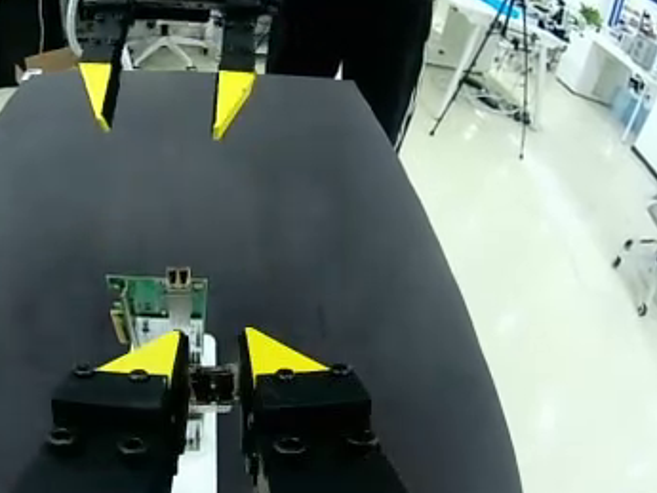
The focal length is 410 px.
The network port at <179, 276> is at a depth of 228 millimeters.
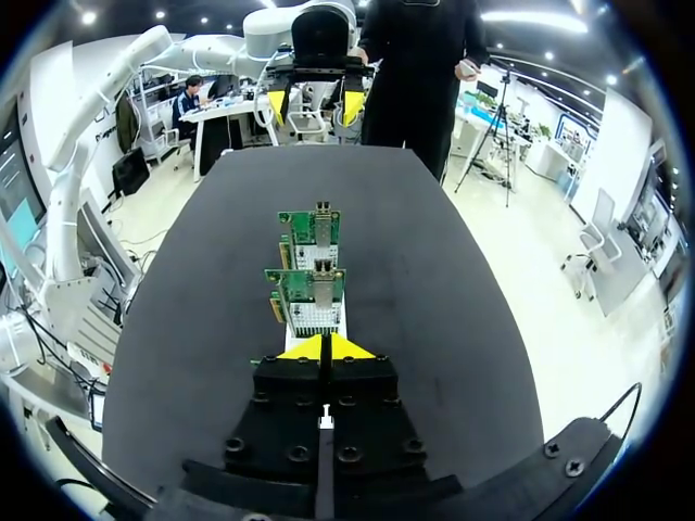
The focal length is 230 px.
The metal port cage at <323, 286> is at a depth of 184 millimeters.
